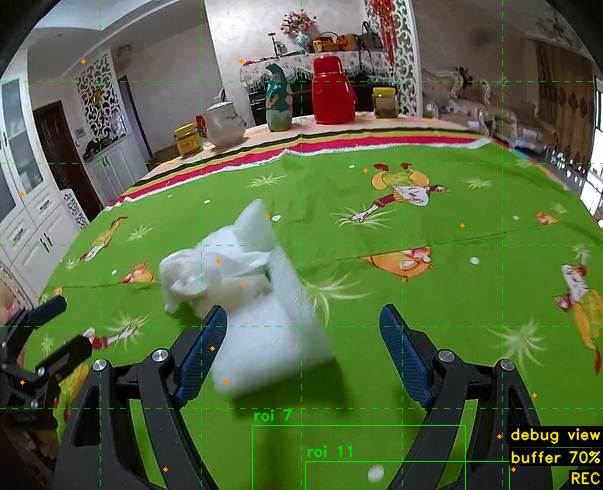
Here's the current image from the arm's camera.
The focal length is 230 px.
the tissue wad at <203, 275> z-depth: 17 centimetres
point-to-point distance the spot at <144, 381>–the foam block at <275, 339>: 9 centimetres
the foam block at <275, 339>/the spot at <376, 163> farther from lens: the spot at <376, 163>
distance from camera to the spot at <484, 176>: 31 centimetres
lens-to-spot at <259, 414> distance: 13 centimetres
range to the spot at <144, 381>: 5 centimetres
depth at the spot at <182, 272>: 17 centimetres
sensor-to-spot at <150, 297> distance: 22 centimetres
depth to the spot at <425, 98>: 172 centimetres
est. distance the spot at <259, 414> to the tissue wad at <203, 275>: 11 centimetres
